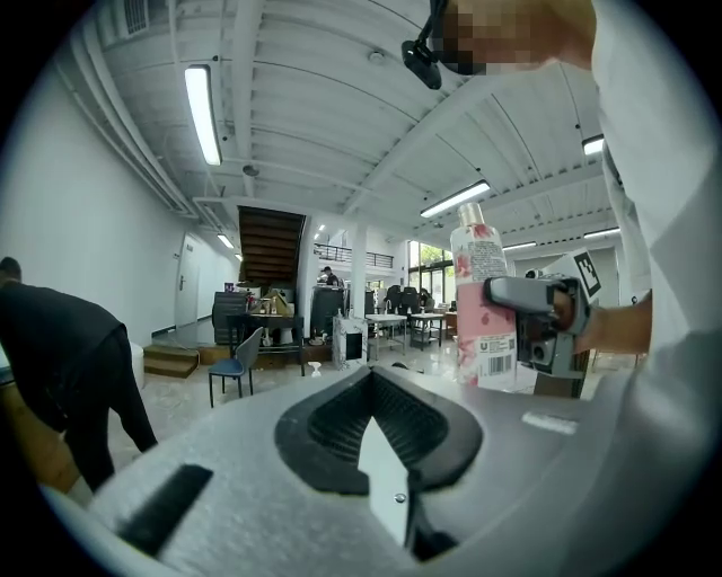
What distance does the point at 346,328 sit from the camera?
2.597 meters

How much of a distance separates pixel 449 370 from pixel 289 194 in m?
4.040

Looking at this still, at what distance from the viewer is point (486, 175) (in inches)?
72.48

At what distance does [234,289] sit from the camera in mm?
2542

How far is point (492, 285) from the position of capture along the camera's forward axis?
0.138 metres

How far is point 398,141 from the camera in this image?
61.75 inches

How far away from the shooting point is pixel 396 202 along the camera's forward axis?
9.558 ft

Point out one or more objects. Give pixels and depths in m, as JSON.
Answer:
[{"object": "bottle", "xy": [482, 304], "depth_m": 0.150}]

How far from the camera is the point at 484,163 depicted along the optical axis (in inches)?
64.71

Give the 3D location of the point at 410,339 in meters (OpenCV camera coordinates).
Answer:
(1.147, 1.323, 4.001)

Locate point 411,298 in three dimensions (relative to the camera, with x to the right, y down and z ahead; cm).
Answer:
(117.1, 29.3, 407.4)

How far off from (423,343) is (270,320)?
322.0 centimetres

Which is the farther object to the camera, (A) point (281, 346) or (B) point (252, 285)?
(B) point (252, 285)

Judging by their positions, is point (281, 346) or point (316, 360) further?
point (316, 360)

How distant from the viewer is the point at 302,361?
2242 mm

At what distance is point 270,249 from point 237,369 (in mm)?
2994

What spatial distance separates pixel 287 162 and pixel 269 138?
464 millimetres

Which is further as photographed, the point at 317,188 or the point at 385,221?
the point at 385,221
